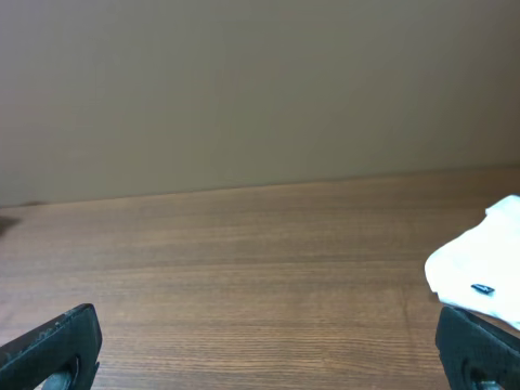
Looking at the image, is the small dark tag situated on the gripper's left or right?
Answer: right
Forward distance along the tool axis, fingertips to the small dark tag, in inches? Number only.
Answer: 8
